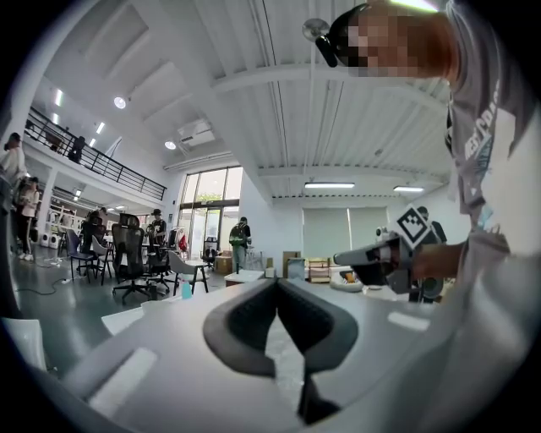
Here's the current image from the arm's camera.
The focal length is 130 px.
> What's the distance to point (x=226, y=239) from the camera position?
198.1 in
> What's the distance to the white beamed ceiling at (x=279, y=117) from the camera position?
59.8 in
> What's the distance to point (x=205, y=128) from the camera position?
162.1 in
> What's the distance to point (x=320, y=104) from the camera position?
49.4 in
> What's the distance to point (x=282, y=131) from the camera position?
69.2 in
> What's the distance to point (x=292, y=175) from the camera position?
106.4 in
